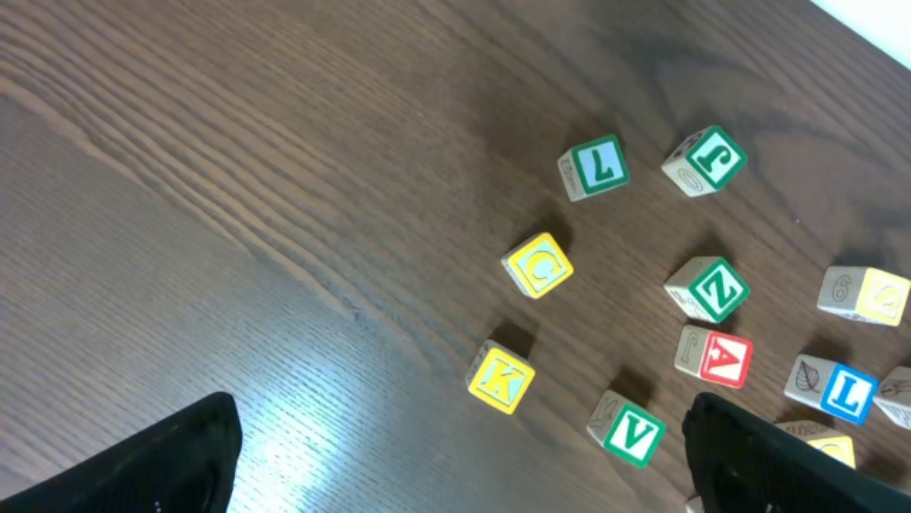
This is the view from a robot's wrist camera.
Q1. I want to know how far the light-wood cube at pixel column 861, row 292 is from the camera. (Unit: cm) A rough figure will do.
A1. 28cm.

Q2. fingertips to the yellow-faced cube at pixel column 535, row 262 under 8cm? Reply YES or NO.
A2. NO.

Q3. How big is the sideways gap from the hand to the light-wood cube at pixel column 861, row 292, and which way, in cm? A rough figure will do.
A3. 25cm right.

